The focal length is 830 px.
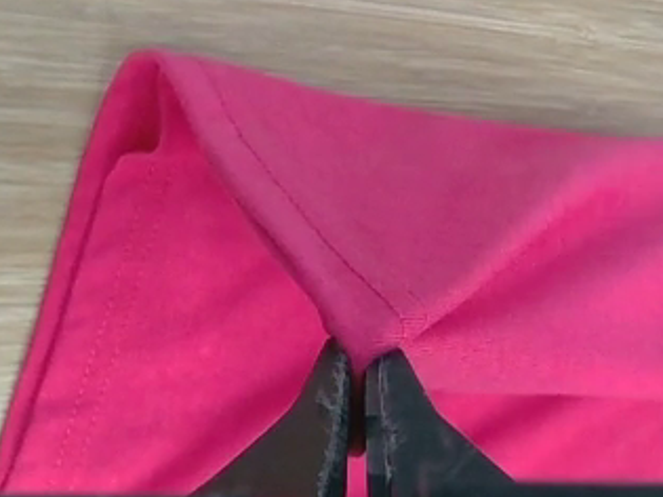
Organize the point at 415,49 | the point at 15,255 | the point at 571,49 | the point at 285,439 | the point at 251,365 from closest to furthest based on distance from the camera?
the point at 285,439 < the point at 15,255 < the point at 251,365 < the point at 415,49 < the point at 571,49

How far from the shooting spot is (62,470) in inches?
10.34

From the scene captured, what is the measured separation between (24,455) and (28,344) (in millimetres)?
34

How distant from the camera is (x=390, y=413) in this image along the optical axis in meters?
0.107

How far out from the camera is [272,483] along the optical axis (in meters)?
0.086

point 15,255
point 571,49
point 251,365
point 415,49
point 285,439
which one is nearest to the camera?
point 285,439

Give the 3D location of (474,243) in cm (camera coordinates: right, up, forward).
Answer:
(4.7, 0.2, 27.1)

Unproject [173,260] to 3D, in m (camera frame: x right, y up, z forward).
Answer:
(-0.051, -0.004, 0.272)

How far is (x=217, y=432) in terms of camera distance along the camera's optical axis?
0.909 ft

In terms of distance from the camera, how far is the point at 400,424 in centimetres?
10.4

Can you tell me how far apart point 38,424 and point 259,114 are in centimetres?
11.9

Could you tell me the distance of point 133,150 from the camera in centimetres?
26.8

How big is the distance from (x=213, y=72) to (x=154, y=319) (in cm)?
8.2

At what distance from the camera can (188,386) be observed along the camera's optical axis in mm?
274

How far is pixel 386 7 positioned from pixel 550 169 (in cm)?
8.4

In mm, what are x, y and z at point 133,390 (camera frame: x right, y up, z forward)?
(-63, -46, 269)

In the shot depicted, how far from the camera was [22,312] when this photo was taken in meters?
0.260

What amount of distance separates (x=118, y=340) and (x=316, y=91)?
0.106 m

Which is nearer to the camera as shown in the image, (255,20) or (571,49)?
(255,20)

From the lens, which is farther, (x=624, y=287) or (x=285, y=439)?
(x=624, y=287)

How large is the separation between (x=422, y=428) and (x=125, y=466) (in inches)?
7.47

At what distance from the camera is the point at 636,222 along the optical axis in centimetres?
30.9

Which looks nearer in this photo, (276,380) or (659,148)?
(276,380)
